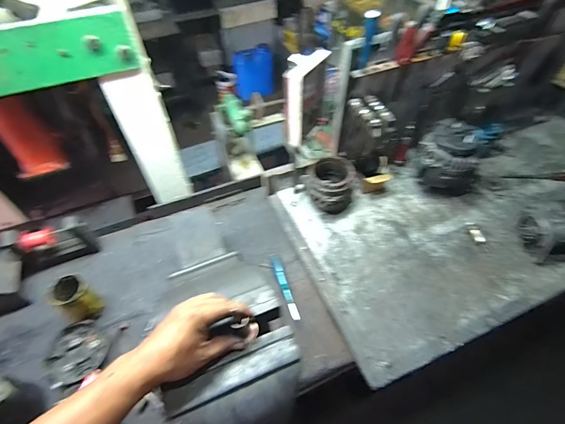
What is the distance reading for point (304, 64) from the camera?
2.105 ft

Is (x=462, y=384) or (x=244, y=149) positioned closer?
(x=244, y=149)

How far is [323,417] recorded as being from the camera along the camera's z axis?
1.329 meters

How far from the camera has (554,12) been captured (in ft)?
2.880

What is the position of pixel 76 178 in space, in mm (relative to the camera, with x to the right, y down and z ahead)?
(-899, -144, 1375)

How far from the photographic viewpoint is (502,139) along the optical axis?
1.106 metres

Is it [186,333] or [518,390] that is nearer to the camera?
[186,333]

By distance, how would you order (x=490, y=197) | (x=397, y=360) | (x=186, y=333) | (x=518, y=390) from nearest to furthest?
(x=186, y=333) → (x=397, y=360) → (x=490, y=197) → (x=518, y=390)

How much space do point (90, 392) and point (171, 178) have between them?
0.729 m

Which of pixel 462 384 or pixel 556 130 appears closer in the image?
pixel 556 130

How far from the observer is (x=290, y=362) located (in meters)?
0.451

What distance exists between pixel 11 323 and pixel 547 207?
4.575ft

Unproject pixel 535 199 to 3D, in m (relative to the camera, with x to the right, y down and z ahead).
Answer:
(0.753, -0.038, 0.938)

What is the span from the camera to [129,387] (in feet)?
1.229

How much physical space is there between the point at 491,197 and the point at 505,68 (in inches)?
14.76

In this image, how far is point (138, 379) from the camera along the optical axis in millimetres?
378

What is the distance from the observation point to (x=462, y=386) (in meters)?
1.901

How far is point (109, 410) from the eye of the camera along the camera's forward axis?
36.8 centimetres

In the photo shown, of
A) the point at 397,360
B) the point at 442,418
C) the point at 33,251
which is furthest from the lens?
the point at 442,418

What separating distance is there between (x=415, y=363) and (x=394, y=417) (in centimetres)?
147.1

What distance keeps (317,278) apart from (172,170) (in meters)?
0.566

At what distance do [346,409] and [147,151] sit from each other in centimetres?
127.1

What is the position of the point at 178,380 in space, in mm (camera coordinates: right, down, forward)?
(-135, 218, 410)
